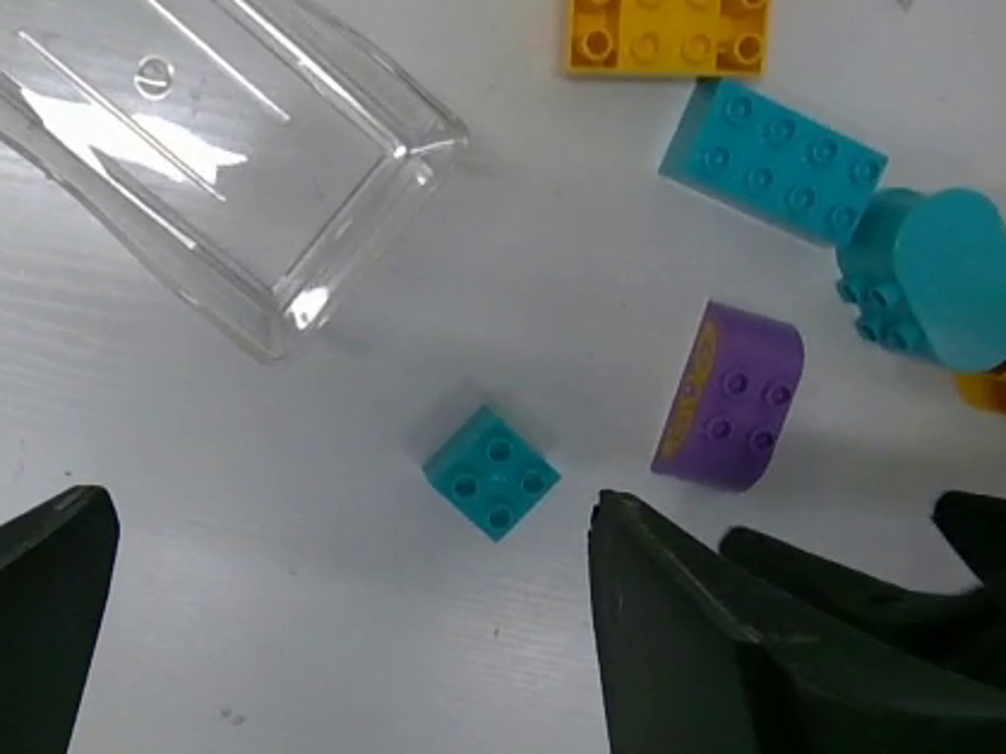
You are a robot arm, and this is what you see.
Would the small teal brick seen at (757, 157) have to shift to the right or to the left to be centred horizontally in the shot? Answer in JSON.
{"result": "left"}

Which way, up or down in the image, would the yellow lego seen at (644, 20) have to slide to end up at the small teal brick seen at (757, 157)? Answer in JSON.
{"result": "down"}

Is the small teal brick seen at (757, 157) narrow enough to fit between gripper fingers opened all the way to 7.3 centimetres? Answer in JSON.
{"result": true}

